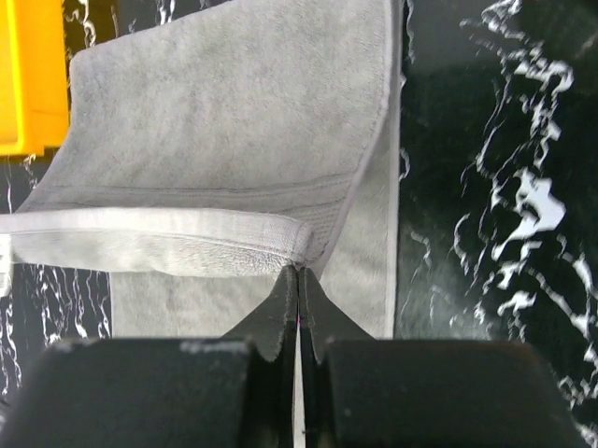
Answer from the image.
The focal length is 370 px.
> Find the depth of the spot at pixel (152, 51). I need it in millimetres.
356 millimetres.
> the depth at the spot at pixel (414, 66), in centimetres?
25.5 centimetres.
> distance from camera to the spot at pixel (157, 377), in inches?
1.3 inches.
